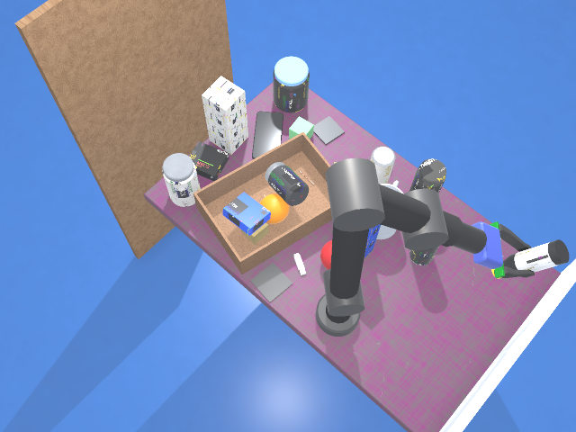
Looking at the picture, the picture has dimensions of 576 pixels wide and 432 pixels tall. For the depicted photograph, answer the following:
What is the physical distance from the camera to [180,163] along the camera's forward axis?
1419mm

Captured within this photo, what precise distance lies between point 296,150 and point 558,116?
1.47 m

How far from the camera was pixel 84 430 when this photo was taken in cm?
201.7

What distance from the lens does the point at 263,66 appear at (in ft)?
8.72

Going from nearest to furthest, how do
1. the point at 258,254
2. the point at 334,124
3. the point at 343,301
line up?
the point at 343,301
the point at 258,254
the point at 334,124

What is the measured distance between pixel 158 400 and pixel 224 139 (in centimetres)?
96.8

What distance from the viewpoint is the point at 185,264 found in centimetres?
226.7

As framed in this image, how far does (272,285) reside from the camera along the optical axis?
1433 mm

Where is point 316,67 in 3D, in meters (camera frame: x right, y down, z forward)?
(0.116, -0.608, 2.657)

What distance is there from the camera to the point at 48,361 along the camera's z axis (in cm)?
211.1

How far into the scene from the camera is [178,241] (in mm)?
2305

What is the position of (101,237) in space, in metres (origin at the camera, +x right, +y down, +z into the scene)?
(-0.667, 0.076, 2.309)

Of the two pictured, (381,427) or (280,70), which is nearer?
(280,70)

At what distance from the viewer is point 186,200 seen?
1.49 metres

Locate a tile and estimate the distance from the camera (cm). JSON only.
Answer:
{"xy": [271, 282], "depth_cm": 143.6}

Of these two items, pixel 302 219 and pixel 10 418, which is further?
pixel 10 418

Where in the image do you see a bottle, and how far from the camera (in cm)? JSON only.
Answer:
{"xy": [538, 257], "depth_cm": 118.2}

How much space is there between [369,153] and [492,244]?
51.7 cm

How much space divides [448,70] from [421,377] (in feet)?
5.42
